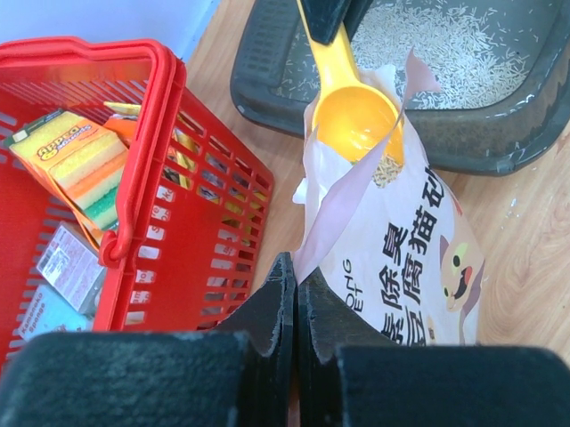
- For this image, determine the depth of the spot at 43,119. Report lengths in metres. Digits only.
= 0.431
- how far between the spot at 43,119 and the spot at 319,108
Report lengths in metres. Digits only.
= 0.347
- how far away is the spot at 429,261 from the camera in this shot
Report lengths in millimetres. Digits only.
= 231
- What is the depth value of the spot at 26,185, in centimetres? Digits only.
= 47.6
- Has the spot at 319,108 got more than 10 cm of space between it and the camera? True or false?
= true
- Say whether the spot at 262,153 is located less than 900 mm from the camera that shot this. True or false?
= true
